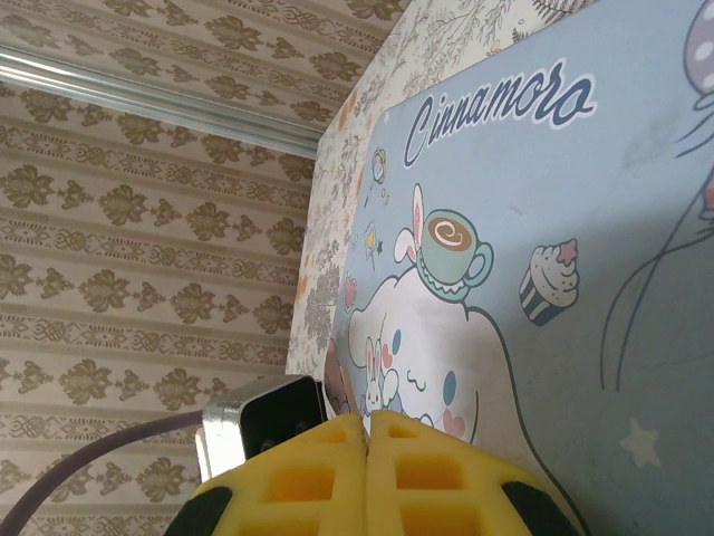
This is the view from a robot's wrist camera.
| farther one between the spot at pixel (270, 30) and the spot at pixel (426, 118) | spot at pixel (270, 30) |
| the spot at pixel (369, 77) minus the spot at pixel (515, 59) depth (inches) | 15.8 |
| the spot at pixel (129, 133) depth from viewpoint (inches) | 28.4 |
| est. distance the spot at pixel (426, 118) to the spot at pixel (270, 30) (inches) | 19.7 |
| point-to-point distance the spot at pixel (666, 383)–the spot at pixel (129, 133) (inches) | 32.5 |
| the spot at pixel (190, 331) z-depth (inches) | 28.4 |
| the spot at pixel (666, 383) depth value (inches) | 2.2 |
